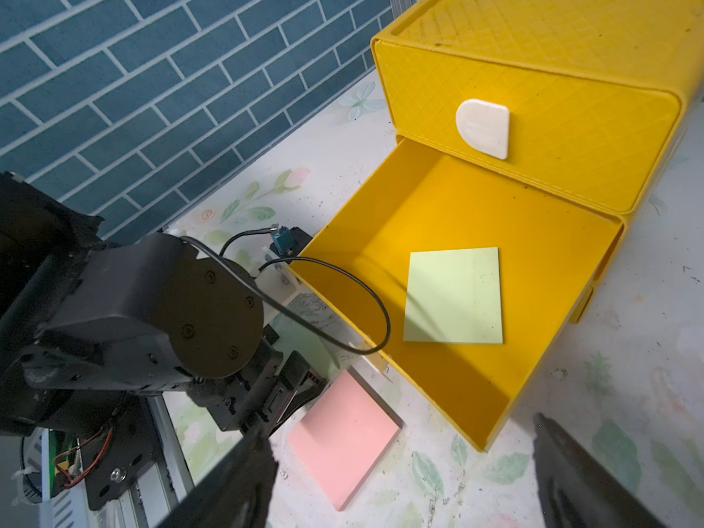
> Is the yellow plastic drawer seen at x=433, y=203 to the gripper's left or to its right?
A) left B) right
B
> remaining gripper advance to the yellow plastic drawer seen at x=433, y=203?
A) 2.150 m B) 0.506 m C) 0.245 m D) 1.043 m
C
